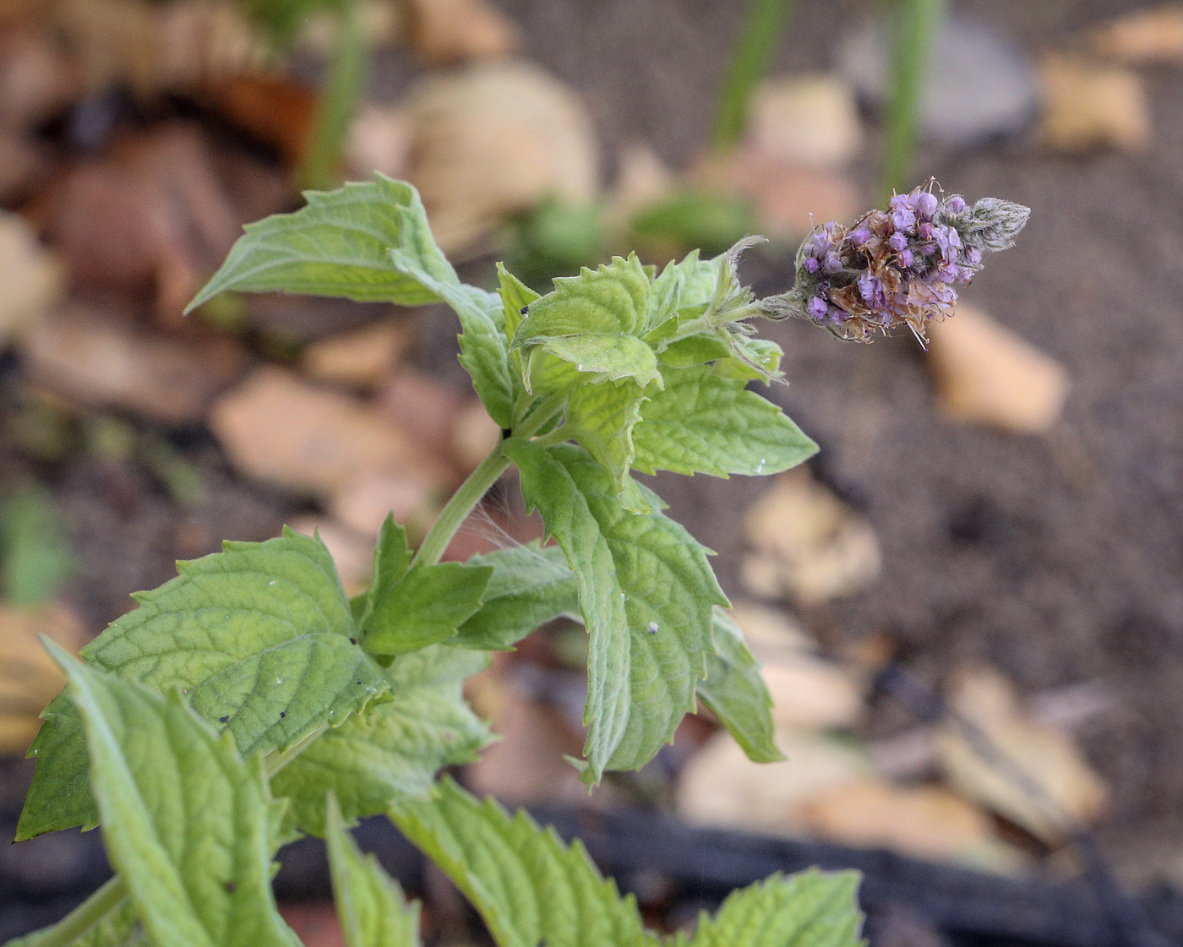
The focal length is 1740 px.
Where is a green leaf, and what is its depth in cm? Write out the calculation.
Location: (219, 660)
Opposite edges: (20, 816), (343, 592)
Span in pixels = √((343 - 20)² + (816 - 592)²) = 393 px
Real span ≈ 4.7 cm
Distance from the camera = focal length × real span / span in pixels = 1740 × 4.7 / 393 = 20.8 cm
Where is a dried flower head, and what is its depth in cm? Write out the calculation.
Location: (896, 263)
Opposite edges: (766, 313), (1027, 209)
Span in pixels = √((1027 - 766)² + (313 - 209)²) = 281 px
Real span ≈ 3.2 cm
Distance from the camera = focal length × real span / span in pixels = 1740 × 3.2 / 281 = 19.8 cm
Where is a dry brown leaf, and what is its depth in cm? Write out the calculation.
Location: (311, 435)
Opposite edges: (212, 411), (446, 470)
Span in pixels = √((446 - 212)² + (470 - 411)²) = 241 px
Real span ≈ 6.0 cm
Distance from the camera = focal length × real span / span in pixels = 1740 × 6.0 / 241 = 43.3 cm
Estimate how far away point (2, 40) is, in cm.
46.9
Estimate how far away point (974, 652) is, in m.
0.435
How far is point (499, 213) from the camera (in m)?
0.500
